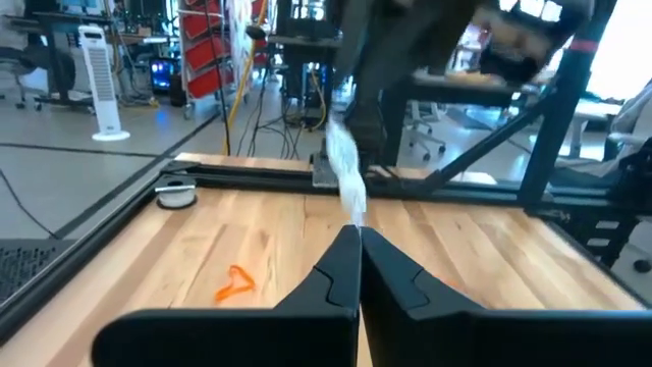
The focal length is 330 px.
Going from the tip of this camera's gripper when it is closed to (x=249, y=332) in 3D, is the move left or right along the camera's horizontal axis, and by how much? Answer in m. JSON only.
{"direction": "left", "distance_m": 0.019}

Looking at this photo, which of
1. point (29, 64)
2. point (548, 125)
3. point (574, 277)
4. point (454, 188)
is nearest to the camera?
point (574, 277)

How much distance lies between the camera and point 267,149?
291.3cm

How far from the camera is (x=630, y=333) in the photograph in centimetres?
3.6

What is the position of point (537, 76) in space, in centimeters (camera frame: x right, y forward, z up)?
(12.3, 19.3, 6.5)

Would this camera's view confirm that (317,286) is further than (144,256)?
No

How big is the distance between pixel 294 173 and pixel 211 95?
381.5cm

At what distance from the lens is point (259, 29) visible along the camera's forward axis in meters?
1.005

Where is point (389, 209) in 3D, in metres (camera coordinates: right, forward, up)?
(0.114, 0.622, -0.043)

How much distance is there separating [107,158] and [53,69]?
1.707 meters

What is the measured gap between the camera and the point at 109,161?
8.671 feet

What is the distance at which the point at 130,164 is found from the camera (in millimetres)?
2613

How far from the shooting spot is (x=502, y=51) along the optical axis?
0.647 feet

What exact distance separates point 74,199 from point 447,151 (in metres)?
3.279

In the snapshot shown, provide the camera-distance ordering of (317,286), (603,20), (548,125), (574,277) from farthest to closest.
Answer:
(548,125)
(603,20)
(574,277)
(317,286)

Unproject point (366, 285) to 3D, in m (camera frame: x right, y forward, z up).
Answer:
(0.010, 0.086, -0.026)

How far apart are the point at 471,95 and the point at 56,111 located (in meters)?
4.644

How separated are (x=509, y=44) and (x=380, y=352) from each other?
18.9cm

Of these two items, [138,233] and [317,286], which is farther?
[138,233]

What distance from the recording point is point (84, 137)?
10.226 feet

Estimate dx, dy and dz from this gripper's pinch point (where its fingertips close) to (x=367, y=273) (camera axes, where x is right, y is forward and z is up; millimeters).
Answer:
(0, -26, -3)

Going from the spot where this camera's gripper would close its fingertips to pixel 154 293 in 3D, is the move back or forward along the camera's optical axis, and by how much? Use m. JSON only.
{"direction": "forward", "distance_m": 0.274}

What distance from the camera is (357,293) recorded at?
0.210 ft

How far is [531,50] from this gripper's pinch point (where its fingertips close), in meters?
0.161

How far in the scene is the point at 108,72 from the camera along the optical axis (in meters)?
2.908

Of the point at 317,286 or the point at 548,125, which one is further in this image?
the point at 548,125

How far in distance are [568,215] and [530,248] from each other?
0.224m
